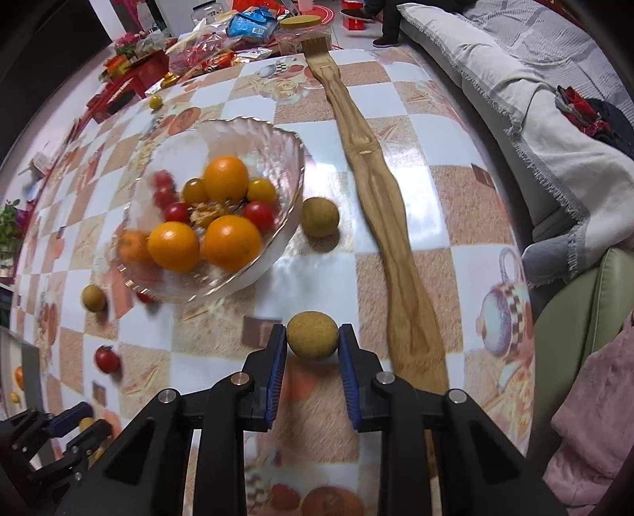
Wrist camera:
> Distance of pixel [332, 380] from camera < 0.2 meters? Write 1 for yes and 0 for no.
1
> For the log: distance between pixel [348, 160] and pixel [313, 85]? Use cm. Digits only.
13.6
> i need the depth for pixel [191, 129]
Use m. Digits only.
0.140
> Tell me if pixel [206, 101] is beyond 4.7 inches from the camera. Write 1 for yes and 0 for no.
1
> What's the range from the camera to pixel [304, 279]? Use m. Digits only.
0.152
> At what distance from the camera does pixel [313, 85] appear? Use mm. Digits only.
220
